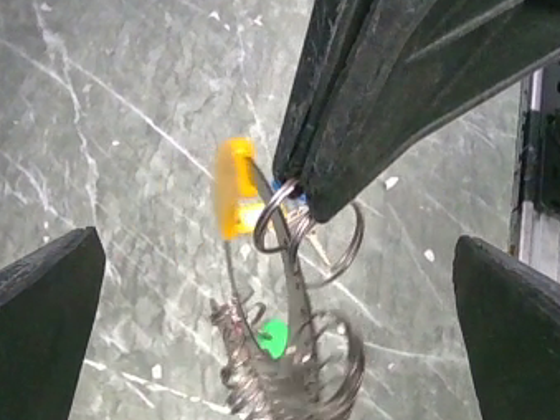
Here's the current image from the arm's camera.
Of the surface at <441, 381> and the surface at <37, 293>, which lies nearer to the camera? The surface at <37, 293> sits closer.
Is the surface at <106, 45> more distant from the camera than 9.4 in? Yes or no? Yes.
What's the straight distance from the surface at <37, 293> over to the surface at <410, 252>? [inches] Roughly 18.0 in.
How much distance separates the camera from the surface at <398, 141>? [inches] 5.5 in or so.
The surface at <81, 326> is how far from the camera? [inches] The depth is 5.4 in.
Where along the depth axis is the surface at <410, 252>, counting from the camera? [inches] It's 21.5 in away.
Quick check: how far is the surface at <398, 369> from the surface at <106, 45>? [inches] approx 14.0 in
